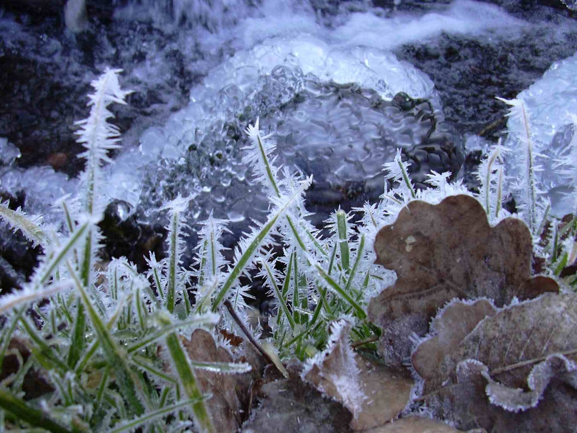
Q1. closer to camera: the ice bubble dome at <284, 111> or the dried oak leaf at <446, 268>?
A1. The dried oak leaf.

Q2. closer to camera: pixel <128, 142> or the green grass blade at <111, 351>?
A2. The green grass blade at <111, 351>.

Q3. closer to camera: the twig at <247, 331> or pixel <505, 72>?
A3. The twig at <247, 331>.

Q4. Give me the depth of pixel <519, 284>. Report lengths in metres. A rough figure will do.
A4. 0.24 metres.

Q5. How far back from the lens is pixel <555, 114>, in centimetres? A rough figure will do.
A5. 49 centimetres.

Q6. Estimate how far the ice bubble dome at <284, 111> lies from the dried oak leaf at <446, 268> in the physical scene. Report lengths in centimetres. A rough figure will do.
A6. 25 centimetres.

